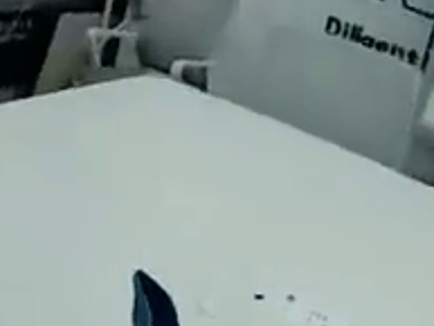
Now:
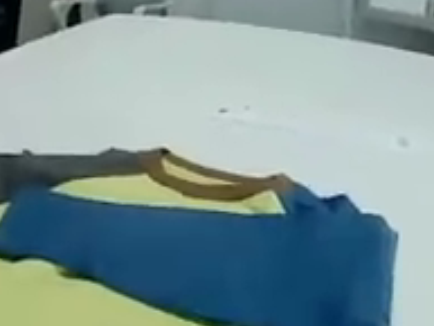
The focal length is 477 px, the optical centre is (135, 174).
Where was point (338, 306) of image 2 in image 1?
out of view
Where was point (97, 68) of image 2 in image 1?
[111, 166]
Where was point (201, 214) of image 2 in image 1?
out of view
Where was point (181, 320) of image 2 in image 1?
out of view
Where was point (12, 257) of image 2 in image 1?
out of view
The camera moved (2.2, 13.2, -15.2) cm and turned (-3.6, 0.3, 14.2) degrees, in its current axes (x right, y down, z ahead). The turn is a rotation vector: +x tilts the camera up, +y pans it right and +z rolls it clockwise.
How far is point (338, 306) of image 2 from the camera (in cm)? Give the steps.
Same point in image 1: out of view, so can't triangulate
Estimated depth ~ 26.3 cm
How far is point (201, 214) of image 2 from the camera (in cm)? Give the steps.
Same point in image 1: out of view, so can't triangulate
Estimated depth ~ 36.4 cm
